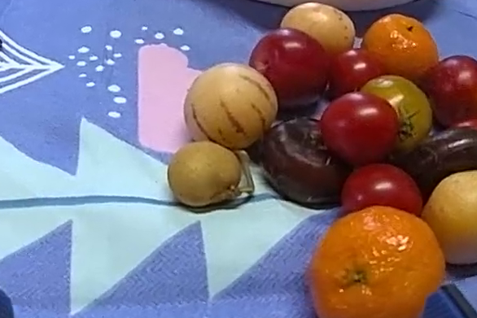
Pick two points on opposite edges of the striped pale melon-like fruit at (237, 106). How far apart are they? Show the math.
Physical size ≈ 3.8 cm
Endpoints: (187, 94), (275, 115)
Size in the image = √((275 - 187)² + (115 - 94)²) = 90 px
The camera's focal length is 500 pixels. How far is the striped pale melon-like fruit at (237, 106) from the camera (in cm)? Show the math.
Distance = focal length · physical size / size in the image = 500 · 3.8 / 90 = 21.1 cm
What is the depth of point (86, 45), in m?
0.28
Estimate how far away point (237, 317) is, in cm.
16.7
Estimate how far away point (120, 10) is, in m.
0.31
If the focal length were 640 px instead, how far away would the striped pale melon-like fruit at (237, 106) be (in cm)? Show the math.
Distance = focal length · physical size / size in the image = 640 · 3.8 / 90 = 27.0 cm
